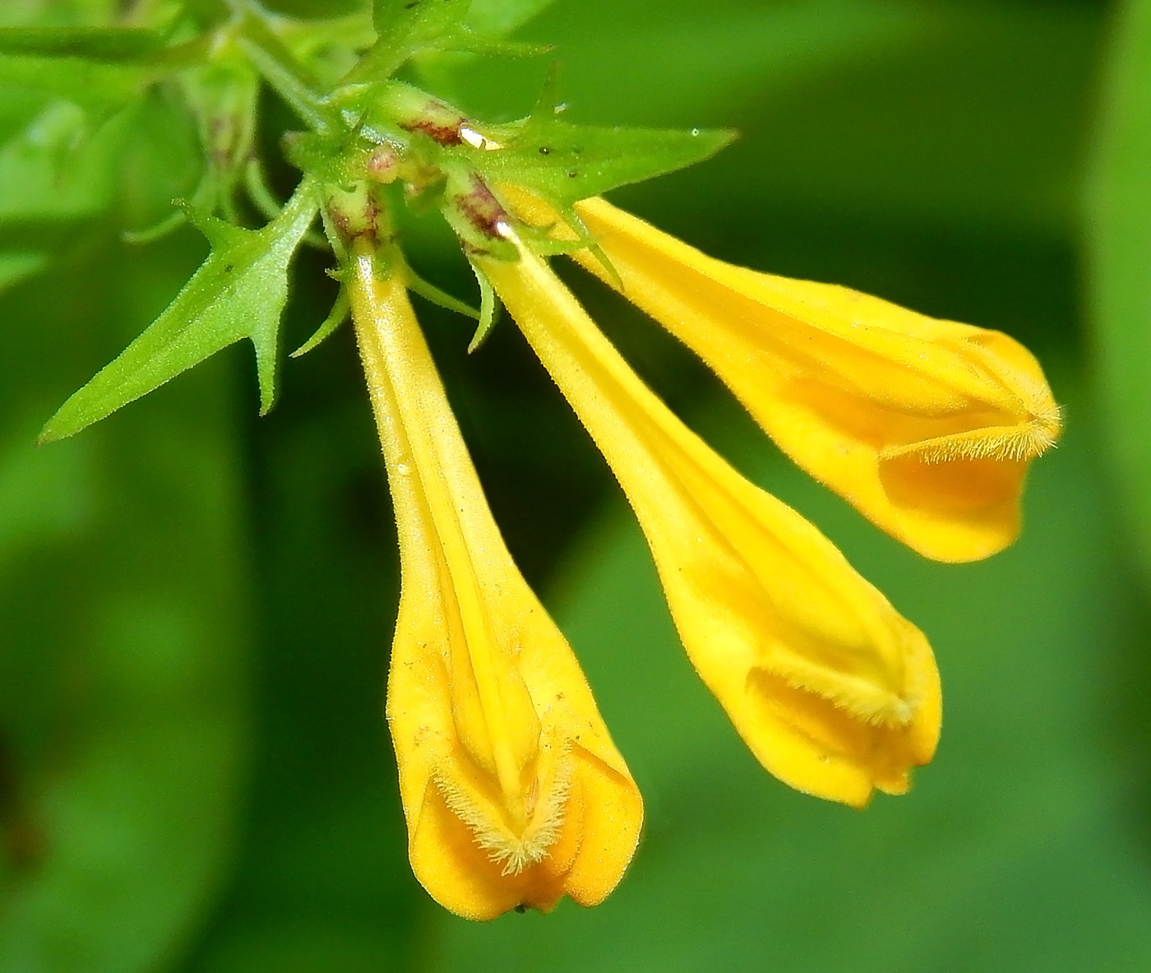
Question: Not the pixel distance, the real one: how far is the flower tube located at [481, 664] from the green leaf located at [204, 318]?
Answer: 0.4 inches

Question: Work out how far the spot at [612, 372] is from the spot at [846, 423].
Answer: 0.2 inches

Question: Estimate the distance from the camera to the green leaf located at [204, 318].
Answer: 1.7 inches

Question: What's the depth to the flower tube located at [481, 664]?
Answer: 1.7 inches

Question: Estimate the true distance between the spot at [841, 378] and the spot at [513, 827].
Answer: 0.5 inches

Question: Report the depth value at the spot at [513, 827].
Answer: 1.6 inches

Question: The spot at [841, 378] is how far from the camera?
Answer: 1.7 inches

